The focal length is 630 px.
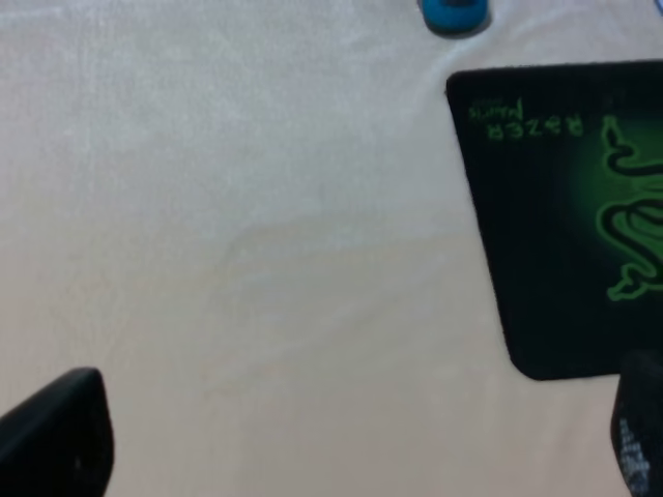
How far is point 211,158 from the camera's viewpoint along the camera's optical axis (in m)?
0.452

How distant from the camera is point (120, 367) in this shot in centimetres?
37.5

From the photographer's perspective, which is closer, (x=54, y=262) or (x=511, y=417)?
(x=511, y=417)

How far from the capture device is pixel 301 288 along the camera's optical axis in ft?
1.330

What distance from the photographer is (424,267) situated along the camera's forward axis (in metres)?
0.416

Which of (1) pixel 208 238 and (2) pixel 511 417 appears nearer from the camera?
(2) pixel 511 417

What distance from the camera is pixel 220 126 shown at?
0.466 metres

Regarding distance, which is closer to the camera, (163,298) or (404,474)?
(404,474)

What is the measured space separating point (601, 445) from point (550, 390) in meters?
0.040

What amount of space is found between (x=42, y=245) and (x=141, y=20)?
0.215m

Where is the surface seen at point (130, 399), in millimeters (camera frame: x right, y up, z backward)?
(-117, -89, -367)

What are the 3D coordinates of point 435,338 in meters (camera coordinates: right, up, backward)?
(0.065, -0.058, -0.393)

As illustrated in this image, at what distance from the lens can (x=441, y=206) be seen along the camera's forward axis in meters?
0.440

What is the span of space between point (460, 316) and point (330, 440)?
0.370ft

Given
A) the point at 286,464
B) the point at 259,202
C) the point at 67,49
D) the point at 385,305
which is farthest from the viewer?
the point at 67,49

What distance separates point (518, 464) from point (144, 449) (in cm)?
21.0

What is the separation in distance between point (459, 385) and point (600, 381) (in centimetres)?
8.5

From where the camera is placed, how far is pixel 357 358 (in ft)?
1.262

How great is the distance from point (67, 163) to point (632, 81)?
0.432 m

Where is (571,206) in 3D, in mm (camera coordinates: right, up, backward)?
(167, 27, -442)

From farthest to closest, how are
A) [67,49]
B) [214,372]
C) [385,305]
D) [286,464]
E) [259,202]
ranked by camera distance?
[67,49] > [259,202] > [385,305] > [214,372] > [286,464]

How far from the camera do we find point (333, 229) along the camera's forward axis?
42.7cm

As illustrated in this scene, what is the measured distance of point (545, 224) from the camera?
0.435 metres
